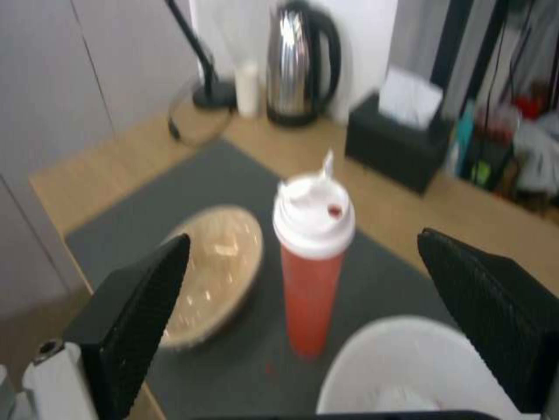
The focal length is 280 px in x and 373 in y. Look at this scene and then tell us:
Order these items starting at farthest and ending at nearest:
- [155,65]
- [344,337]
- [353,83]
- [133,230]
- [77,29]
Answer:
[155,65], [77,29], [353,83], [133,230], [344,337]

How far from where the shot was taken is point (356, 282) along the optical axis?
481mm

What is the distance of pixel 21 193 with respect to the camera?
3.591ft

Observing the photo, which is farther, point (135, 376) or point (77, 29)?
point (77, 29)

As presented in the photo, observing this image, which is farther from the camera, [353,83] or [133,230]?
[353,83]

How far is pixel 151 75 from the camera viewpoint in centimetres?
118.3

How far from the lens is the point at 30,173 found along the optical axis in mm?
1083

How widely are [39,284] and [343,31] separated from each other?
1489 mm

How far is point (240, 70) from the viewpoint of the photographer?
0.790 metres

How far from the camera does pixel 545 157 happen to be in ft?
4.806

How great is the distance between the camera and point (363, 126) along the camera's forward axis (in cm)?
63.3

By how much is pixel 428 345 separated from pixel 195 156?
0.593 metres

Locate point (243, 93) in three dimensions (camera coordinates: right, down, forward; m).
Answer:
(-0.104, -0.250, 0.794)

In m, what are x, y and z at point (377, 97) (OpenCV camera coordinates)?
(0.239, -0.210, 0.691)

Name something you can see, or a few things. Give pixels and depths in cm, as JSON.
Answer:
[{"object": "red cup", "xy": [312, 257], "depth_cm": 28.2}]

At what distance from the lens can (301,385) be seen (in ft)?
1.250

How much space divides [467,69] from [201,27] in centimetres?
105.5

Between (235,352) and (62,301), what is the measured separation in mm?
1371
